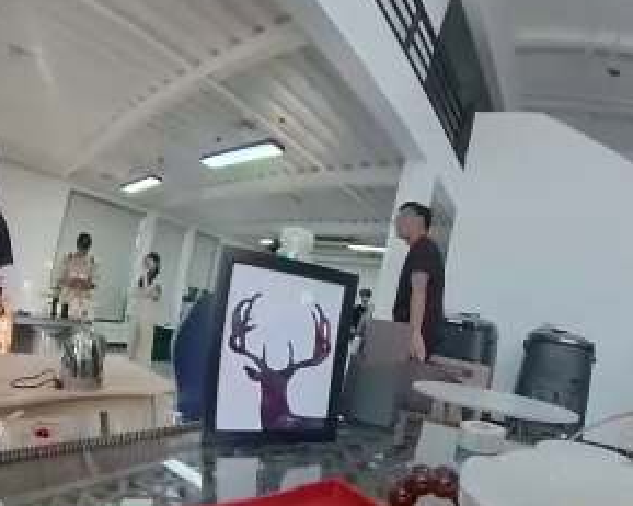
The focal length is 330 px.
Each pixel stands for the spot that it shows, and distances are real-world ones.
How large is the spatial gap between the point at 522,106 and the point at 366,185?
3645 millimetres

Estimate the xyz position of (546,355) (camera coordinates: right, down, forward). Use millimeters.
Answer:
(1636, 684, 1913)

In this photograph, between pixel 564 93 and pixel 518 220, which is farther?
pixel 564 93

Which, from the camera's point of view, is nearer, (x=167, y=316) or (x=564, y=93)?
(x=564, y=93)

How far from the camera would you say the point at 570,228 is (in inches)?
99.11

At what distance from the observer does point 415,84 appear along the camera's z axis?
2.543 meters

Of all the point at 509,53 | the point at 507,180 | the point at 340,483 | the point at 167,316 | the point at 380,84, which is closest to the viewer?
the point at 340,483

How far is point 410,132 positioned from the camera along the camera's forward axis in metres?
2.567

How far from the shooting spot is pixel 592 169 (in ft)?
8.490

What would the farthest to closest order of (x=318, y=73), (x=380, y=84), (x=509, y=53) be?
(x=509, y=53)
(x=318, y=73)
(x=380, y=84)

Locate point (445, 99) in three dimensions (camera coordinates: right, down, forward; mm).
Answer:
(1234, -1699, 3400)

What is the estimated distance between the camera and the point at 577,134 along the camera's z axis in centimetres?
281.3

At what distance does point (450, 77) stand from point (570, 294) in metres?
2.674

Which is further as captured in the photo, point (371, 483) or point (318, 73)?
point (318, 73)

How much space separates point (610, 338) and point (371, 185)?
2926 mm

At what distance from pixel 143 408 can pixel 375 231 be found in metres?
4.404

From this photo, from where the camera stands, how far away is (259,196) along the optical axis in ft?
17.253

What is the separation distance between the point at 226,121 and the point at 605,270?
3.921 meters

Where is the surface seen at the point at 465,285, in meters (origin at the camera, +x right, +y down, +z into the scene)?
(1.377, 0.264, 2.924)

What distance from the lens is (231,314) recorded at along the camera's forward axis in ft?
1.150

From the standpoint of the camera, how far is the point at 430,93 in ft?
10.217

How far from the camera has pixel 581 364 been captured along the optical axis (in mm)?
1751

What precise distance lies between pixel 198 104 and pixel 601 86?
18.210ft
